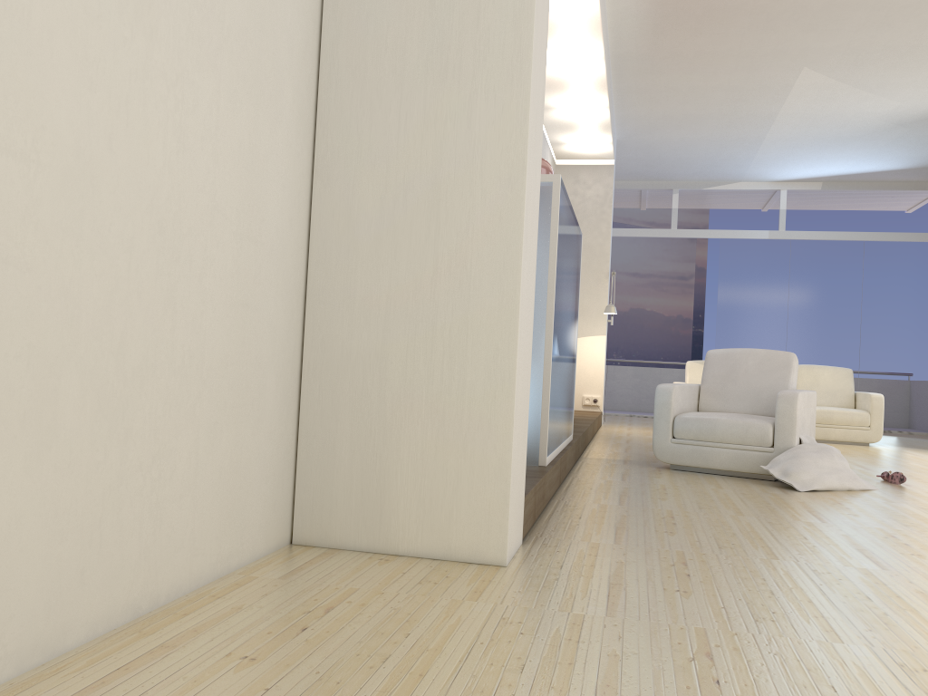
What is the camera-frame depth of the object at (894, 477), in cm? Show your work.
Edge pixels: (879, 477), (906, 478)
True size across the view ≈ 17.6 cm
Size in the image = √((906 − 879)² + (478 − 477)²) = 27 px
Focal length ≈ 800 px
Distance from the camera = focal length × true size / size in the image = 800 × 17.6 / 27 = 521.5 cm
